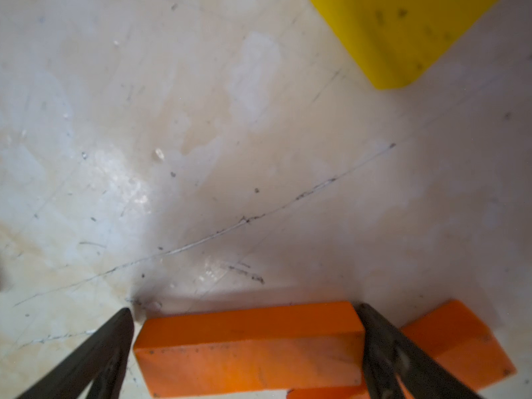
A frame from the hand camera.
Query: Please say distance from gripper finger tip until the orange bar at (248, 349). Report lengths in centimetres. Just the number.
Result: 1.2
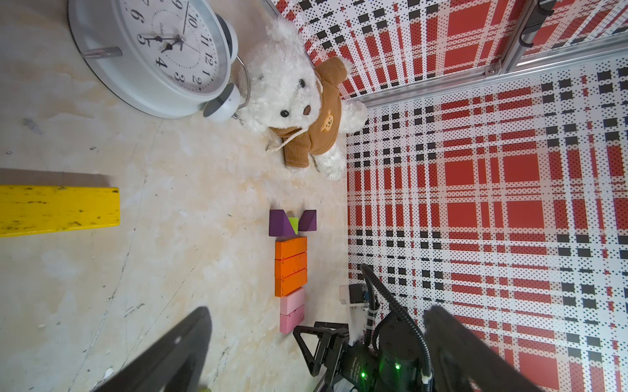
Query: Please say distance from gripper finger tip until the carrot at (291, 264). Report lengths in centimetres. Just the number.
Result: 31.2
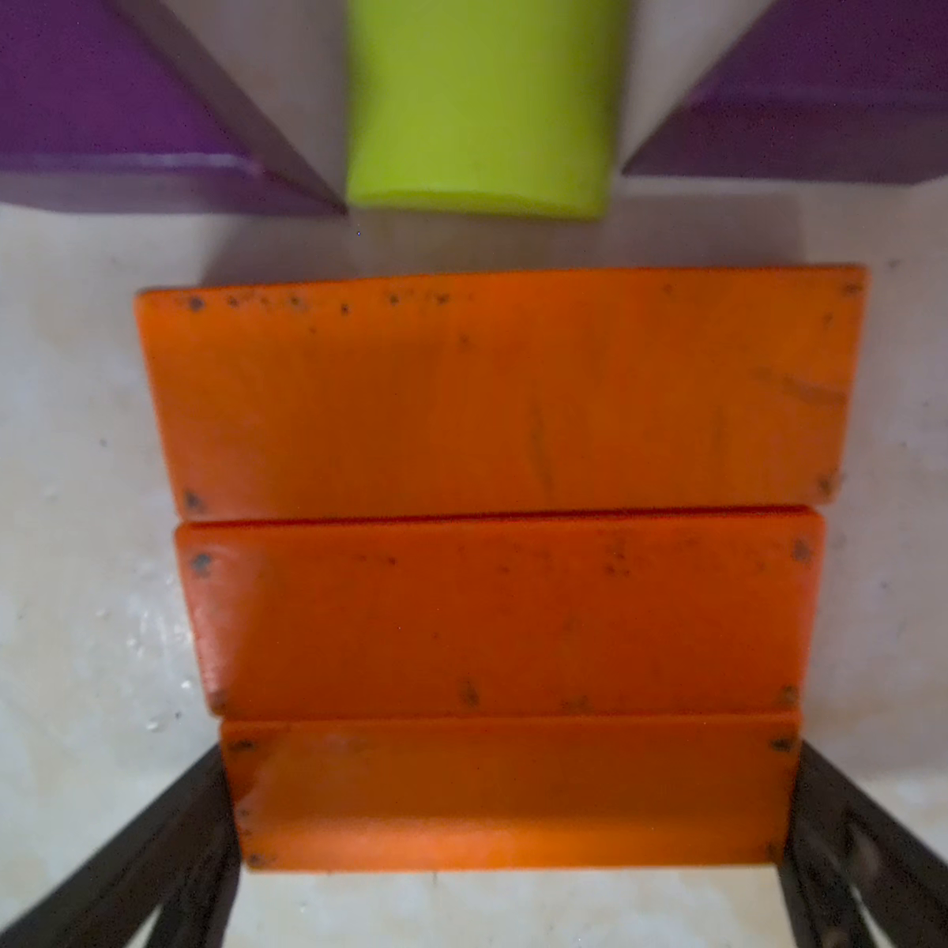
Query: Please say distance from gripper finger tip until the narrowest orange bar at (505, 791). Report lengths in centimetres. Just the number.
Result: 1.2
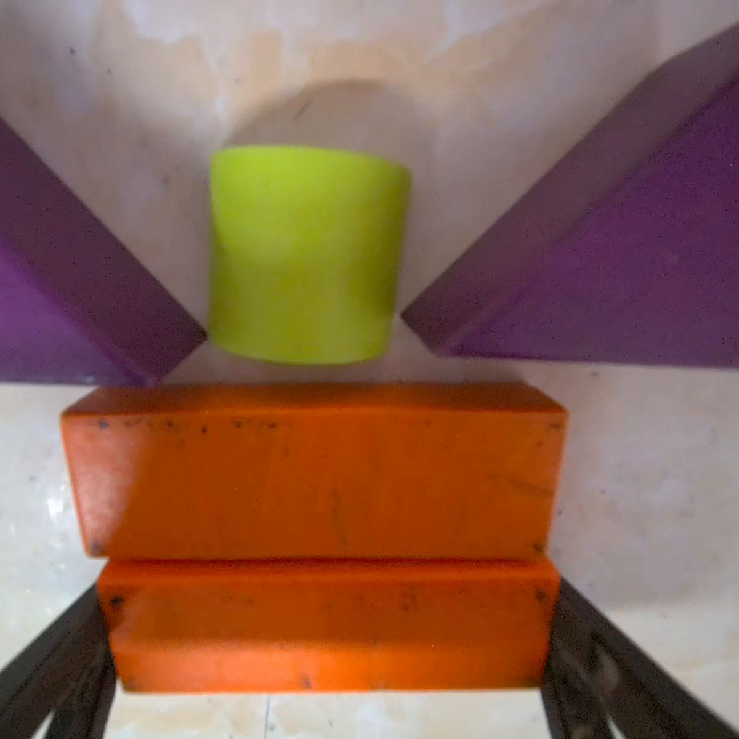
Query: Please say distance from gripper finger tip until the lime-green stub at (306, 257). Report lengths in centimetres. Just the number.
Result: 7.3
